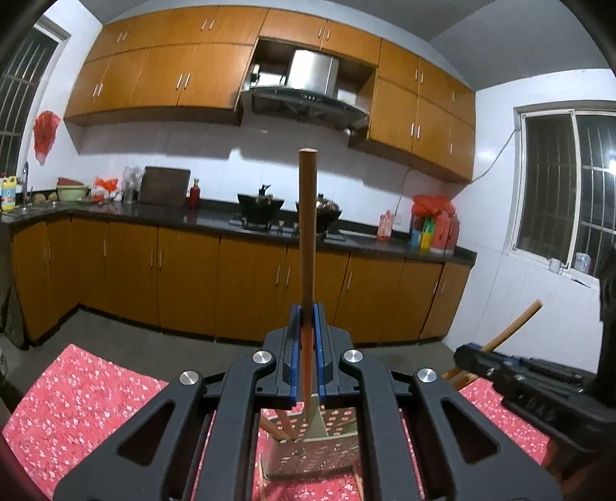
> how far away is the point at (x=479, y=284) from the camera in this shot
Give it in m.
~1.556 m
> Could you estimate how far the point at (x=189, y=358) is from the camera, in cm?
~116.5 cm
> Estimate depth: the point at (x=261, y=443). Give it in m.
~0.271 m
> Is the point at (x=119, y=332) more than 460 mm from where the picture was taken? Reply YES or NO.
YES
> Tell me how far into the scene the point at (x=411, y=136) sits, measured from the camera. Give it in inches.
~59.4 in
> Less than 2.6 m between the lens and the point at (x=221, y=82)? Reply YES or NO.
YES
